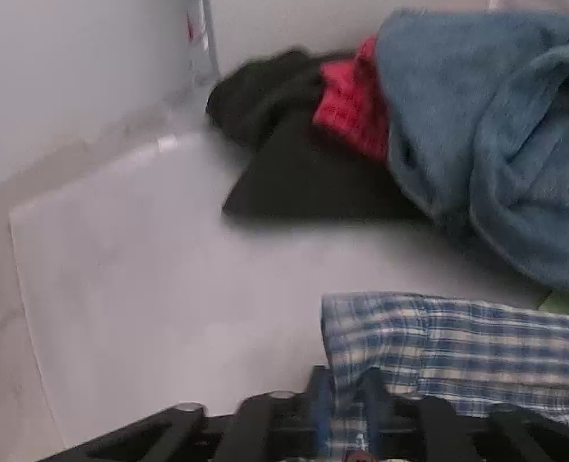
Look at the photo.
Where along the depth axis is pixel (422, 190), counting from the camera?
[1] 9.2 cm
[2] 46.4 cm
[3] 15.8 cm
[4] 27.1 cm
4
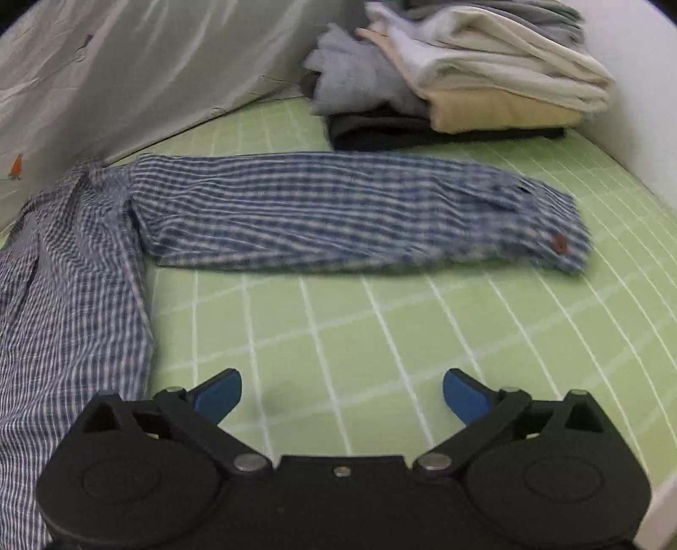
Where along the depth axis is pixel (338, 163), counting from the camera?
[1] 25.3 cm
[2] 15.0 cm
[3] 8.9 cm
1
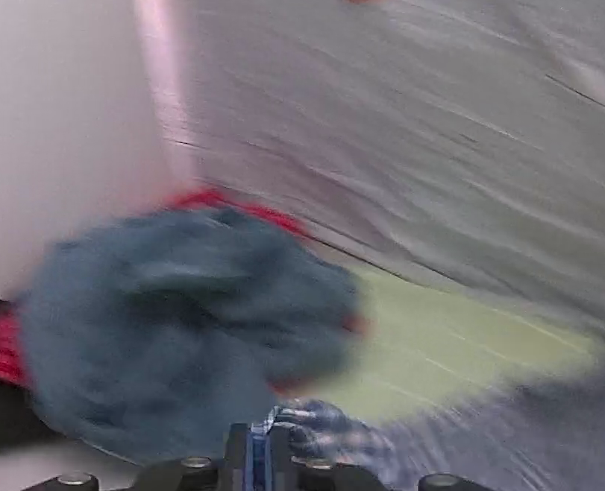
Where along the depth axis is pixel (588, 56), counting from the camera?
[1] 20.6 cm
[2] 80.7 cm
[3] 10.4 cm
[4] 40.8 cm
4
